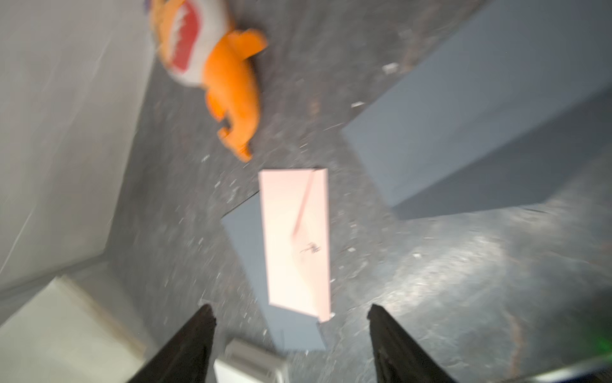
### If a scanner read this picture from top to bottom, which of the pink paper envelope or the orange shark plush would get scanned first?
The orange shark plush

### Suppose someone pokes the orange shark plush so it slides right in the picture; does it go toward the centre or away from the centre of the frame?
Toward the centre

